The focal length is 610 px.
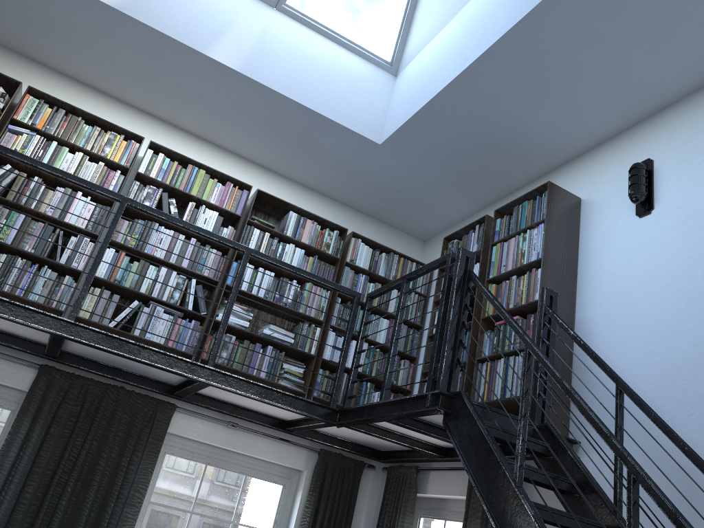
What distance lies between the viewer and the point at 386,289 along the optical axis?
4.08 metres

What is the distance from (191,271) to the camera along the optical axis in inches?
177

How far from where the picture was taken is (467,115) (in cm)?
421

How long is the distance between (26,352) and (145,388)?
80 cm

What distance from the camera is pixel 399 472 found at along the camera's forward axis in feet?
15.0

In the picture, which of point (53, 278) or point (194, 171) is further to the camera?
point (194, 171)

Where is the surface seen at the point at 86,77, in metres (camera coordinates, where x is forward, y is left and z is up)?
(4.78, 2.08, 1.27)

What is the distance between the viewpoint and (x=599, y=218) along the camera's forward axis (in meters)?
3.90

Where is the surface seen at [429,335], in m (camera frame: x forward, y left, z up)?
(4.61, -0.59, -0.72)

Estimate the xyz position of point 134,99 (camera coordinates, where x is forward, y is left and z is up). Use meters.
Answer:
(4.90, 1.75, 1.13)

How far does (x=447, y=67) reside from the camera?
4.10 metres

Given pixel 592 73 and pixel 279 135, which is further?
pixel 279 135

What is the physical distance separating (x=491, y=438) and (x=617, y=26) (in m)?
2.29

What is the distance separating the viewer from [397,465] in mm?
4672

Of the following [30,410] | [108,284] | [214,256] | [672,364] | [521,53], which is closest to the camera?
[672,364]

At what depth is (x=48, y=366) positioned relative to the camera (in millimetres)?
4032

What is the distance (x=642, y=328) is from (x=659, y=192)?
2.73 feet

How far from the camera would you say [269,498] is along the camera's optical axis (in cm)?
466

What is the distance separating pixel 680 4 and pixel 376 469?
153 inches

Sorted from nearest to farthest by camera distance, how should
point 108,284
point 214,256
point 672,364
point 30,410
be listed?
1. point 672,364
2. point 30,410
3. point 108,284
4. point 214,256

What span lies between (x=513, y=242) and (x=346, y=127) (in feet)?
4.96

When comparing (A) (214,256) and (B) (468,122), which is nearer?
(B) (468,122)

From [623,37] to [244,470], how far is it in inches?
153
